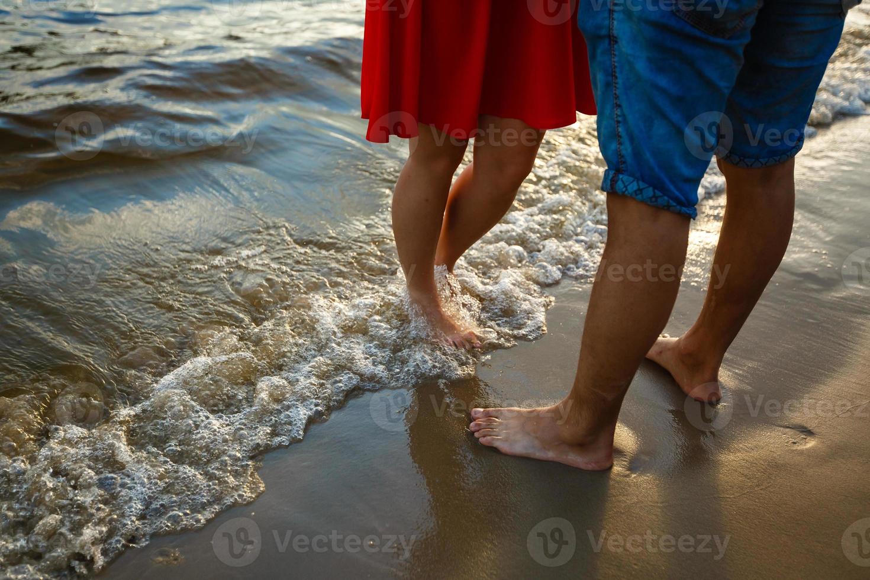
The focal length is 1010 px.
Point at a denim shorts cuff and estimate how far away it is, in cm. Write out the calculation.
Pixel: (642, 193)
Endpoints: (603, 176), (697, 215)
Size in pixels = √((697 − 603)² + (215 − 176)²) = 102 px
True size ≈ 17.0 cm
Distance from the camera = focal length × true size ÷ size in pixels = 1010 × 17.0 ÷ 102 = 168.3 cm
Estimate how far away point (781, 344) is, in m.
2.419
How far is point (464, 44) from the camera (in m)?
2.128
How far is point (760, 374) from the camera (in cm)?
231.5
